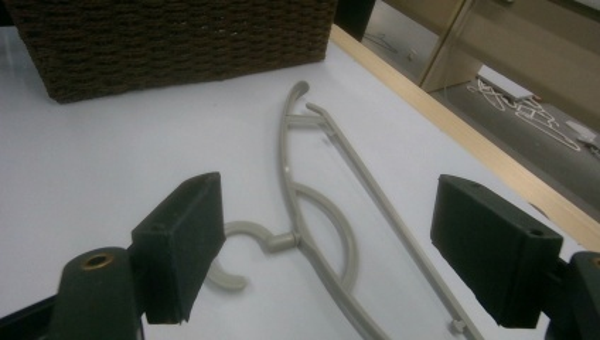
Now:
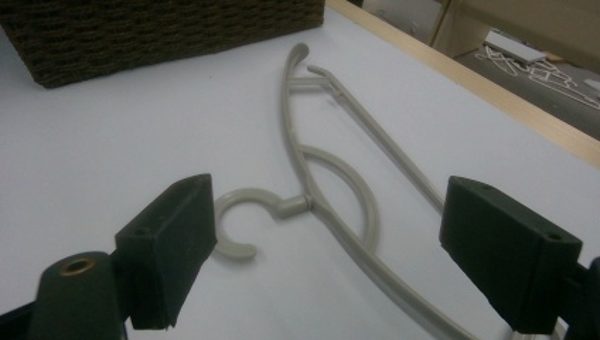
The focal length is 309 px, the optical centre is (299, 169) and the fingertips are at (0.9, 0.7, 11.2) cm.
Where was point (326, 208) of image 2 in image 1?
[311, 246]
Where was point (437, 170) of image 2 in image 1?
[415, 217]
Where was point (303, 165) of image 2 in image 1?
[294, 202]
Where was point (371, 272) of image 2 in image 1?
[346, 310]
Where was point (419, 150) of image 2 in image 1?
[401, 196]
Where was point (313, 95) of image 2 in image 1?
[309, 132]
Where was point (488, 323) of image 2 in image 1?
out of view
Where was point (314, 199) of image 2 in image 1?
[302, 236]
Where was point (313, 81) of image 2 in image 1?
[310, 119]
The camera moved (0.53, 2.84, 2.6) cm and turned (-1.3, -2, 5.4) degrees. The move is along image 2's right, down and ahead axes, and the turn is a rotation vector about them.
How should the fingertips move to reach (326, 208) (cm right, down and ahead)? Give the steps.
Same point in image 1: (311, 246)
Lens distortion: small
Corrected for the turn = (311, 246) rotated by (1.3, 2, -5.4) degrees = (329, 237)
Disparity in y = 237 - 208 = 29 px
Pixels from centre = 237 - 169 = 68 px
Depth = (focal length * move down - pixels from centre * move ahead) / disparity = (309 * 2.84 - 68 * 2.6) / 29 = (877.56 - 176.8) / 29 = 700.76 / 29 = 24.2 cm
Right of the camera = (x - centre x) * depth / focal length = (326 - 299) * 24.2 / 309 = 2.1 cm
Down from the camera = (y - centre y) * depth / focal length = (208 - 169) * 24.2 / 309 = 3.1 cm
Offset = (right, down, depth) - fingertips = (2.1, 3.1, 24.2) - (0.9, 0.7, 11.2) = (1.2, 2.4, 13.0) cm
Would the fingertips close on that exact spot? no
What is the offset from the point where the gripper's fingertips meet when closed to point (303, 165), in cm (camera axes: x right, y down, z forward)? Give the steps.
Same point in image 1: (294, 202)
Lens distortion: small
Corrected for the turn = (294, 202) rotated by (1.3, 2, -5.4) degrees = (308, 195)
Disparity in y = 195 - 165 = 30 px
Pixels from centre = 195 - 169 = 26 px
Depth = (focal length * move down - pixels from centre * move ahead) / disparity = (309 * 2.84 - 26 * 2.6) / 30 = (877.56 - 67.6) / 30 = 809.96 / 30 = 27.0 cm
Right of the camera = (x - centre x) * depth / focal length = (303 - 299) * 27.0 / 309 = 0.3 cm
Down from the camera = (y - centre y) * depth / focal length = (165 - 169) * 27.0 / 309 = -0.3 cm
Offset = (right, down, depth) - fingertips = (0.3, -0.3, 27.0) - (0.9, 0.7, 11.2) = (-0.6, -1.0, 15.8) cm
Would the fingertips close on that exact spot? no
